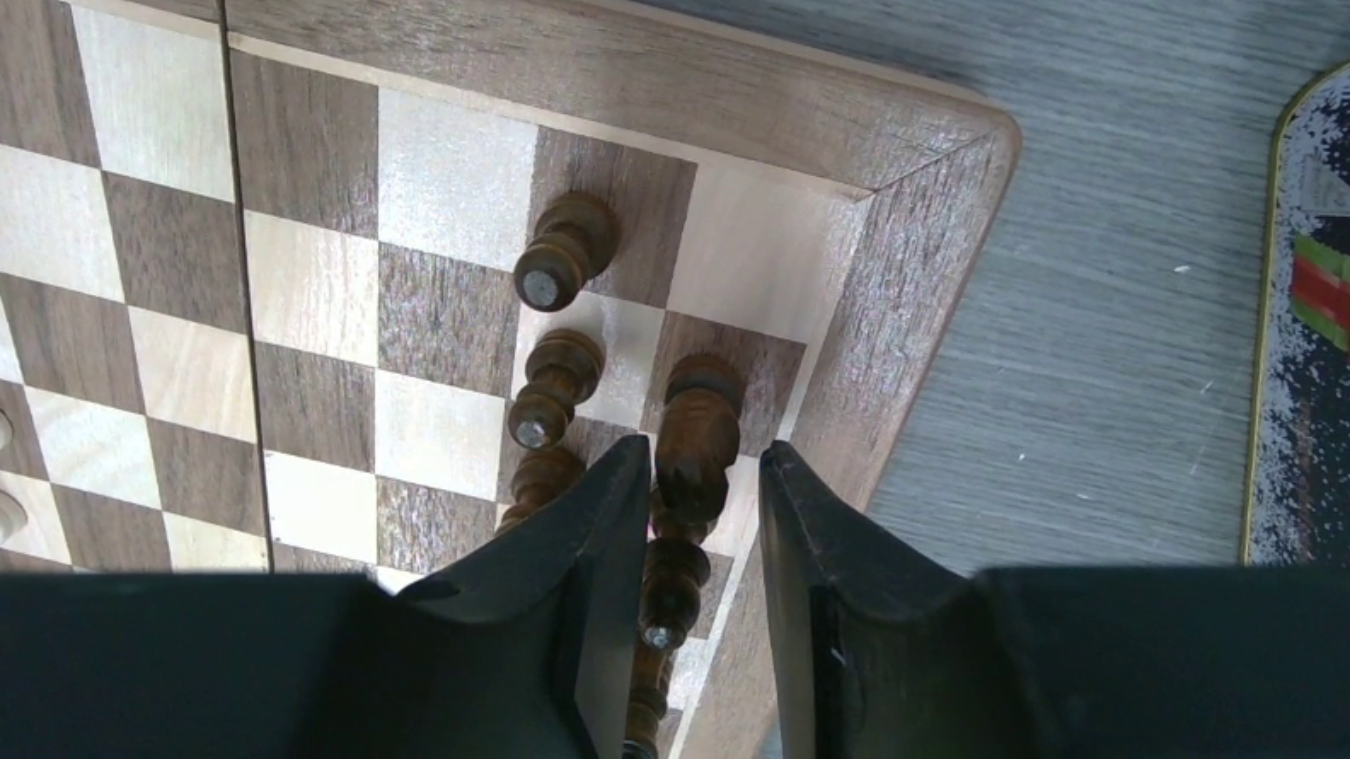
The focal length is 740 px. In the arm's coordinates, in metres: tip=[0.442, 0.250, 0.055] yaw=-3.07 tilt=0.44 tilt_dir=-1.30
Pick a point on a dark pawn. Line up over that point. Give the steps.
Dark pawn: at (570, 251)
Spot straight below the gripper: (698, 448)
Error right in the image ≈ -0.020 m
Error up in the image ≈ 0.045 m
Image right, in the arm's axes = (cos(yaw), sin(yaw)) = (cos(-3.07), sin(-3.07)) = (-0.997, -0.072)
Image up, in the arm's axes = (-sin(yaw), cos(yaw)) = (0.072, -0.997)
Move = error right * image right + error up * image up = -0.020 * (-0.997, -0.072) + 0.045 * (0.072, -0.997) = (0.023, -0.043) m
New position = tip + move = (0.442, 0.250) + (0.023, -0.043) = (0.465, 0.207) m
Length of the move = sqrt(0.023^2 + (-0.043)^2) = 0.049 m
Already lined up (within 0.02 m)? 0.049 >= 0.02, so no
